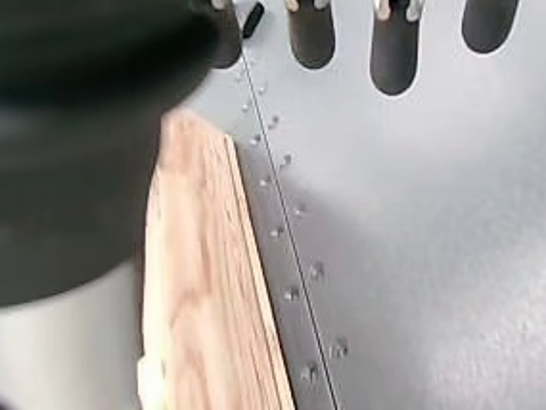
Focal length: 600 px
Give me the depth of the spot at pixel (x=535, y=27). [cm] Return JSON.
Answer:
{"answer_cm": 26.9}
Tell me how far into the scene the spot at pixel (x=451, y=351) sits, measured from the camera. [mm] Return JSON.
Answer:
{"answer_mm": 225}
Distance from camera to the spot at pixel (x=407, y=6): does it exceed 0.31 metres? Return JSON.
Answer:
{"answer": false}
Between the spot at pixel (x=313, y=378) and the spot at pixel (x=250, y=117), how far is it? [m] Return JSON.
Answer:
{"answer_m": 0.238}
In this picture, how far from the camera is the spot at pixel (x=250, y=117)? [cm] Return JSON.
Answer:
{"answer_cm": 46.4}
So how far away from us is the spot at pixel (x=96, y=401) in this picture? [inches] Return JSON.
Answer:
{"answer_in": 2.8}
